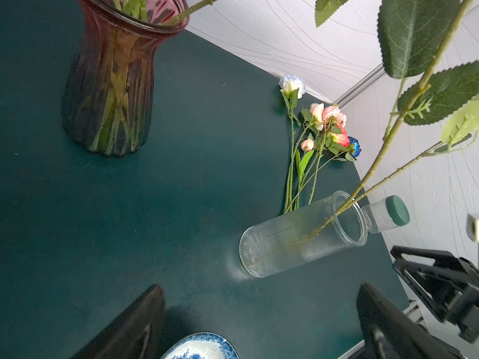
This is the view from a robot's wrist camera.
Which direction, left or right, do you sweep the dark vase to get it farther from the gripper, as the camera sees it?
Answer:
Left.
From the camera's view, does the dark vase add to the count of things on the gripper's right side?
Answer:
No.
